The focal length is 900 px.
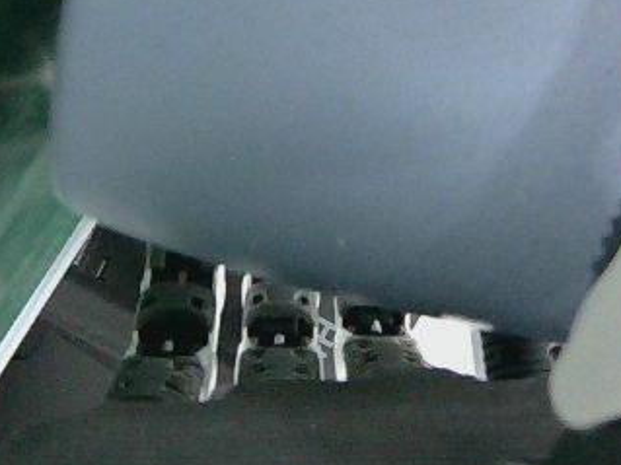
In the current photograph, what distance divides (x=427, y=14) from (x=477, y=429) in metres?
0.048

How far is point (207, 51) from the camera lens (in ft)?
0.366

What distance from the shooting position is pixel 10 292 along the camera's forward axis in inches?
9.17

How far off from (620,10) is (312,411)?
0.059 m

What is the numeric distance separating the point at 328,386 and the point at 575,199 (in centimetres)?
3.8

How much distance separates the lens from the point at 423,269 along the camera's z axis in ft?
0.397

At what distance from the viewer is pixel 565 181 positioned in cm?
10.9

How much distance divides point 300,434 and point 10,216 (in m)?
0.135

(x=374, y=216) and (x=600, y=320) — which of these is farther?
(x=374, y=216)

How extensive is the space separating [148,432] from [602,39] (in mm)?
67

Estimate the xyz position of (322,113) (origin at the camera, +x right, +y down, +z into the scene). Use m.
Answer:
(0.001, -0.014, 0.109)

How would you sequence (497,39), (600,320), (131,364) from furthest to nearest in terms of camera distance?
(131,364) > (497,39) > (600,320)

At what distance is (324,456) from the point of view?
8.7 cm

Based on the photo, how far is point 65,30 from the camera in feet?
0.393

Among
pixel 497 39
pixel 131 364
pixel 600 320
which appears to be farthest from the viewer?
pixel 131 364

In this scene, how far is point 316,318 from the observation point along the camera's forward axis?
212mm

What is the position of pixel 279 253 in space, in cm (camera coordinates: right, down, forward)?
(-0.4, 0.3, 12.8)

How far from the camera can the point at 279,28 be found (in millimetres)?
109

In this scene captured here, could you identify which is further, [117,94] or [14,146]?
[14,146]

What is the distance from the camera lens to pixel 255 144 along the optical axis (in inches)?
4.47

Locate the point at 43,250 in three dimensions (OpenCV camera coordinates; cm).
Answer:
(-7.0, 0.4, 23.9)

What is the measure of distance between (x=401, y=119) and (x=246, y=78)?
20mm

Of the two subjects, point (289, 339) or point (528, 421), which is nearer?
point (528, 421)
